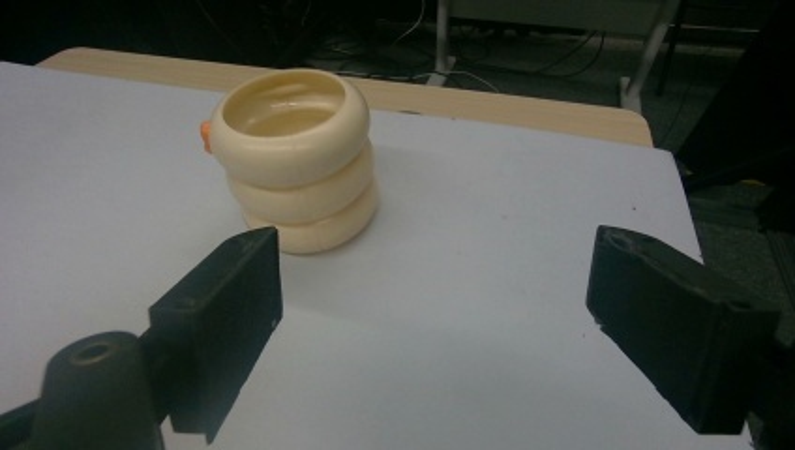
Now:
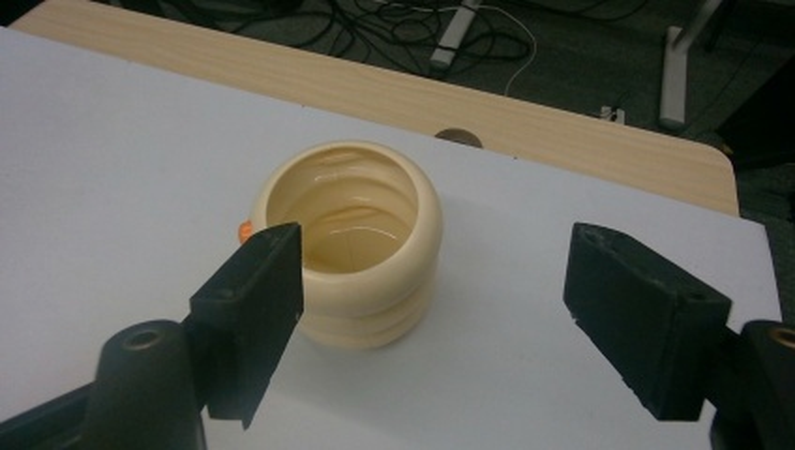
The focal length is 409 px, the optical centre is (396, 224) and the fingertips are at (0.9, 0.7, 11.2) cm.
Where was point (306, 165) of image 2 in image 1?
[260, 96]
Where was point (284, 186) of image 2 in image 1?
[239, 109]
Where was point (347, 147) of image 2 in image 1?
[295, 75]
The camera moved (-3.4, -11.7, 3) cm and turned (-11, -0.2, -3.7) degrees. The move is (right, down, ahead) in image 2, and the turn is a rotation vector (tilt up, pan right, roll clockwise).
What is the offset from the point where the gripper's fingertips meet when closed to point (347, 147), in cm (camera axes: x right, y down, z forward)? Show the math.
Match in image 1: (295, 75)
Lens distortion: small
Corrected for the turn = (295, 75) rotated by (11, 0.2, 3.7) degrees = (300, -29)
Disparity in y = -29 - 147 = -176 px
Pixels from centre = -29 - 224 = -253 px
Depth = (focal length * move down - pixels from centre * move ahead) / disparity = (409 * (-11.7) - (-253) * 3) / (-176) = (-4785.3 - (-759)) / (-176) = -4026.3 / (-176) = 22.9 cm
Right of the camera = (x - centre x) * depth / focal length = (347 - 396) * 22.9 / 409 = -2.7 cm
Down from the camera = (y - centre y) * depth / focal length = (147 - 224) * 22.9 / 409 = -4.3 cm
Offset = (right, down, depth) - fingertips = (-2.7, -4.3, 22.9) - (0.9, 0.7, 11.2) = (-3.6, -5.0, 11.7) cm
If I closed now, would that point be between the fingertips? no
